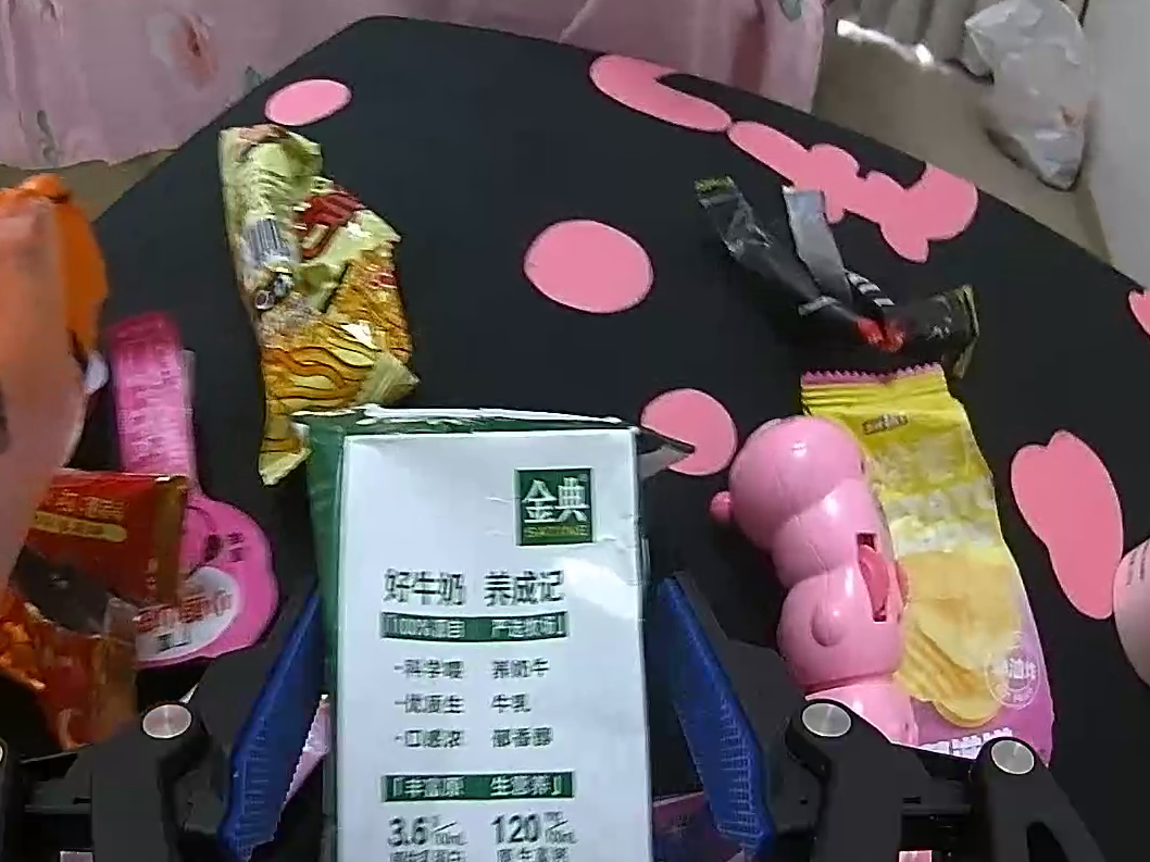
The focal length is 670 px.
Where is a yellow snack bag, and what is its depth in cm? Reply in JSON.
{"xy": [322, 290], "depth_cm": 17.3}
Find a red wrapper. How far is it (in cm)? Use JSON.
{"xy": [94, 595], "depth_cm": 11.3}
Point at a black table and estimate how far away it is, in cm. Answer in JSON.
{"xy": [474, 127], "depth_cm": 26.7}
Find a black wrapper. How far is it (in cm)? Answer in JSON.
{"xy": [822, 269], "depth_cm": 19.2}
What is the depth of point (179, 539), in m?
0.126
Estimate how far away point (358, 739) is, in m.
0.086
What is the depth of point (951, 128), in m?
1.256
